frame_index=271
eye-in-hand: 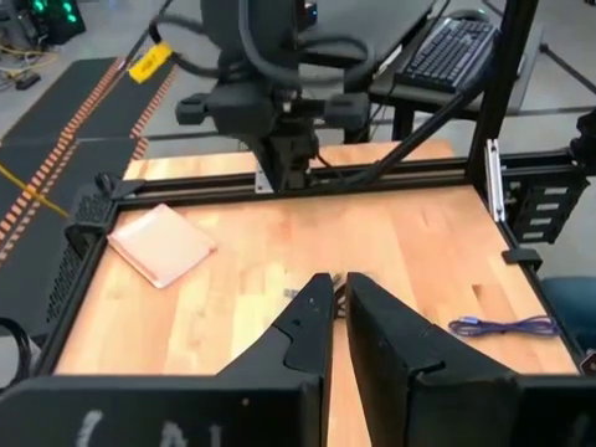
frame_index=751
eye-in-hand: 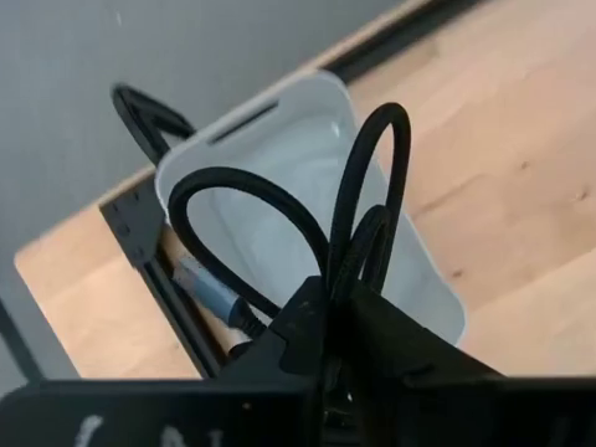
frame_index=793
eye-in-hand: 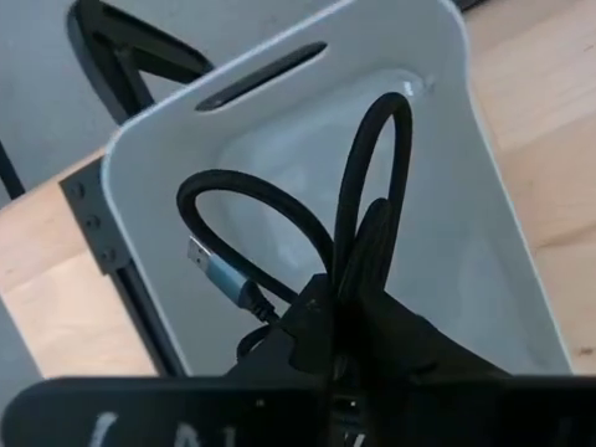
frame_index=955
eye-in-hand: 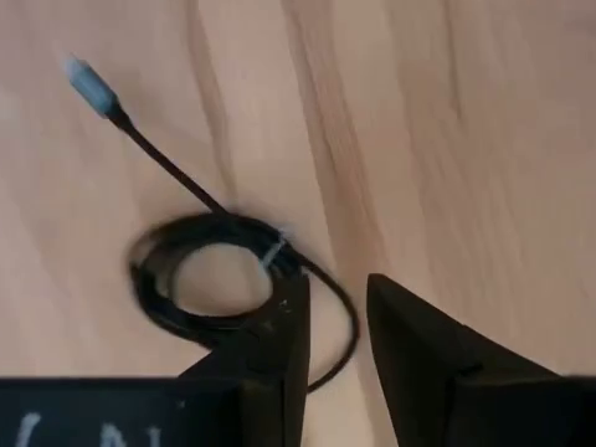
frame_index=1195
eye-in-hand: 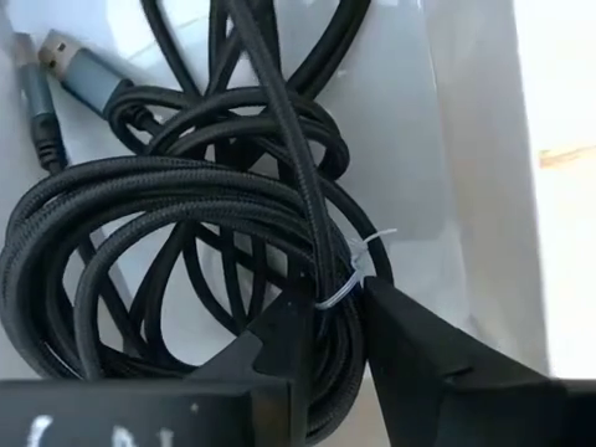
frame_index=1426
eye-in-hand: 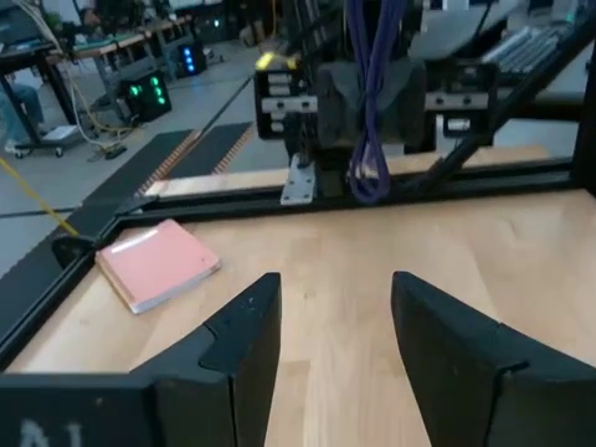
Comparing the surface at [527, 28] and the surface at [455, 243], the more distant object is the surface at [527, 28].
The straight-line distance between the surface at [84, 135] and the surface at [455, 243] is 430.7 centimeters.
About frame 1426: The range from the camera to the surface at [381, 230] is 56.7 centimeters.
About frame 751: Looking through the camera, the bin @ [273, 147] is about 33.2 centimeters away.
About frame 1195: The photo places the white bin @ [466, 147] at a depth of 13.1 centimeters.
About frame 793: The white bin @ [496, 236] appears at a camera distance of 20.0 centimeters.
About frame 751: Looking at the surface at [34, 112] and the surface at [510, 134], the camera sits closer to the surface at [510, 134].
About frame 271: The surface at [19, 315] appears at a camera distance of 166.9 centimeters.
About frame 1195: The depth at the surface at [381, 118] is 13.2 centimeters.
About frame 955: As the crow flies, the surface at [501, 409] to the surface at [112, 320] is 23.0 centimeters.
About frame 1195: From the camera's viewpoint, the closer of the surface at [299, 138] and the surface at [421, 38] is the surface at [299, 138].
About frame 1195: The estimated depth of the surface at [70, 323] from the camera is 10.6 centimeters.
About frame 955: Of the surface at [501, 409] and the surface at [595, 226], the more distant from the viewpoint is the surface at [595, 226].
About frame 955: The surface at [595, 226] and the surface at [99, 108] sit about 24.5 centimeters from each other.
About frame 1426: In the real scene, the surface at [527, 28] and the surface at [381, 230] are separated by 90.5 centimeters, point to point.
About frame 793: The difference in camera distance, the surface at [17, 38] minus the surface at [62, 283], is 91.2 centimeters.
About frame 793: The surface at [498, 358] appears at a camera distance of 21.1 centimeters.
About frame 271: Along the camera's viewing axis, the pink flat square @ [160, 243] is 73.6 centimeters out.
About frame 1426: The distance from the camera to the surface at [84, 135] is 401.6 centimeters.
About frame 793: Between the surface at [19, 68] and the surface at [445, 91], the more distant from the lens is the surface at [19, 68].
